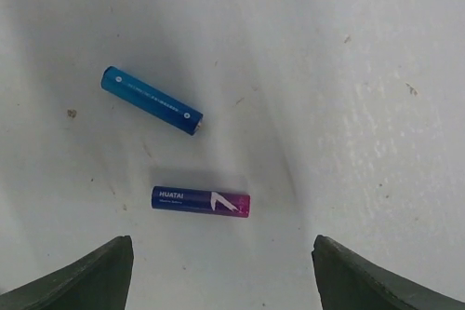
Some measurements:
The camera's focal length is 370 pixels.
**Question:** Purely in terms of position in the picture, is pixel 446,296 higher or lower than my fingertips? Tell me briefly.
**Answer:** In the picture, pixel 446,296 appears lower than the fingertips.

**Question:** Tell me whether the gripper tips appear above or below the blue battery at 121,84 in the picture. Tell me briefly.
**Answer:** In the picture, the gripper tips are below the blue battery at 121,84.

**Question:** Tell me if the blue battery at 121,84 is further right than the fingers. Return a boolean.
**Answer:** false

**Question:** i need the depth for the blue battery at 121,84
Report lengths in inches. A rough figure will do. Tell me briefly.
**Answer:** The blue battery at 121,84 sits about 6 in away.

